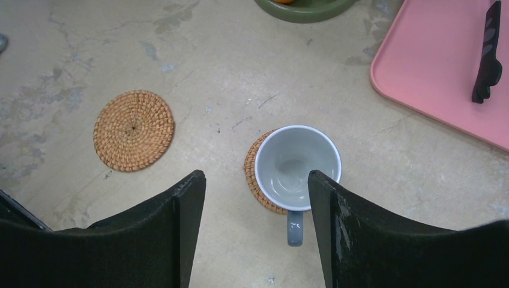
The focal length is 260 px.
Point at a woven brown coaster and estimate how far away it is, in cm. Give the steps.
Pixel: (135, 124)
Endpoints: (103, 161), (163, 101)
Apparent size = √((163 - 103)² + (161 - 101)²) = 85 px
Physical size ≈ 10.6 cm
Depth = focal length × physical size / apparent size = 260 × 10.6 / 85 = 32.4 cm
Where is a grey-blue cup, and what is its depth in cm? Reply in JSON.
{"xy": [298, 151], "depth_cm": 25.2}
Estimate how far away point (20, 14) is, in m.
0.398
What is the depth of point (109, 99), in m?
0.349
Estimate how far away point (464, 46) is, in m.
0.313
